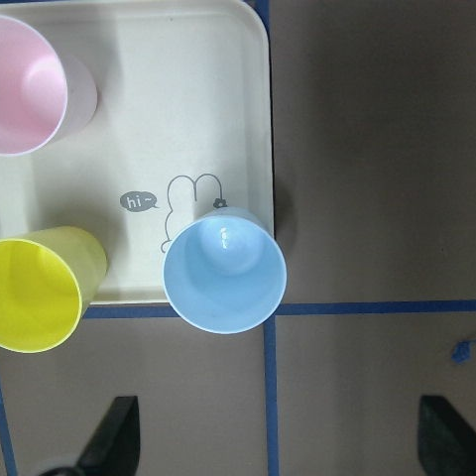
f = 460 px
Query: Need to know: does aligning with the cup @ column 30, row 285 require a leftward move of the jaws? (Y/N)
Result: Y.
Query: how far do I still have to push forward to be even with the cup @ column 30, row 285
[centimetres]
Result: About 17.6 centimetres.
